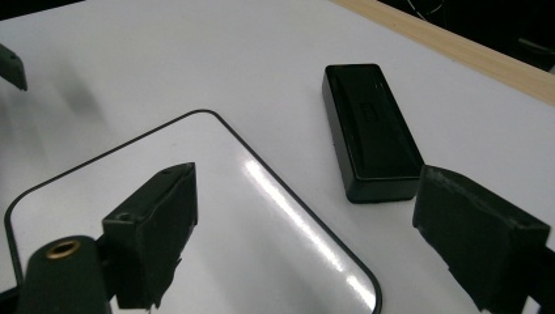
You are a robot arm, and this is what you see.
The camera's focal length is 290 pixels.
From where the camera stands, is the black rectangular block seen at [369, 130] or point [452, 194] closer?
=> point [452, 194]
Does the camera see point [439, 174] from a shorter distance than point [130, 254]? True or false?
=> false
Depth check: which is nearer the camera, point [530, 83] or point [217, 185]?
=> point [217, 185]
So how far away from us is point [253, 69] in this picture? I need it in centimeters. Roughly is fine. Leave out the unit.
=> 30
